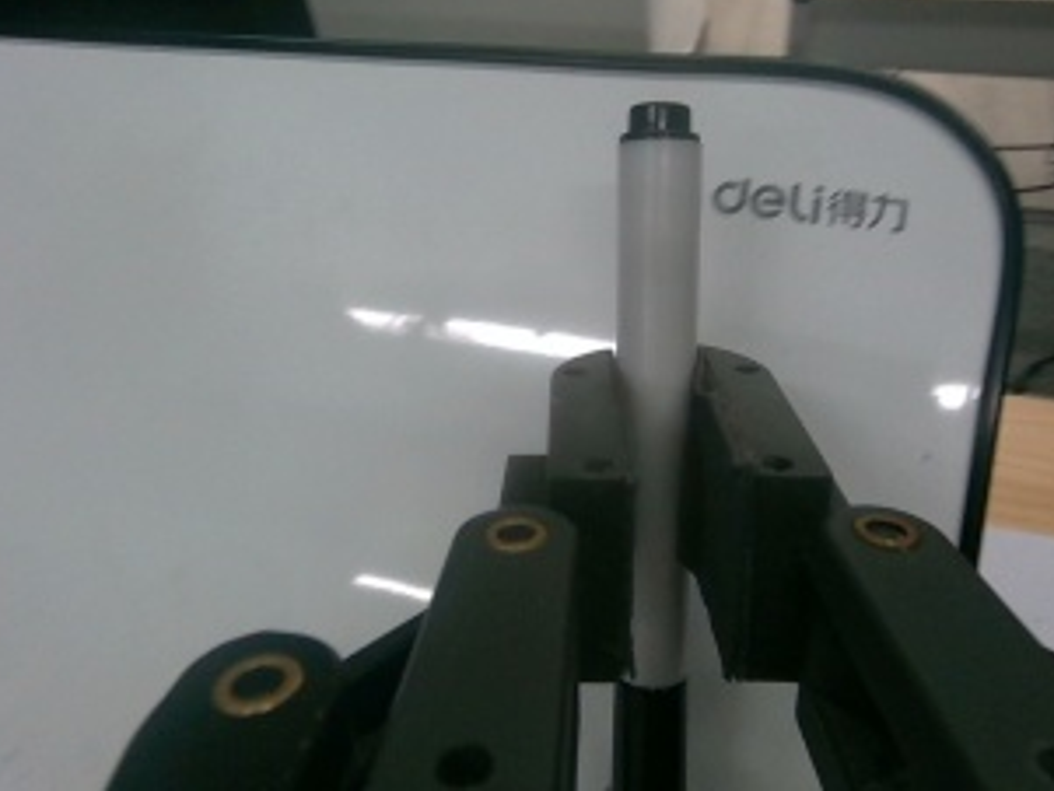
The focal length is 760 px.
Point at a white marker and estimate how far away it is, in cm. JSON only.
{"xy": [656, 145], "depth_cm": 8.6}
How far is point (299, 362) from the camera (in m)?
0.138
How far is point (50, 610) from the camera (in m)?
0.147
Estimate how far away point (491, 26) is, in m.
1.454
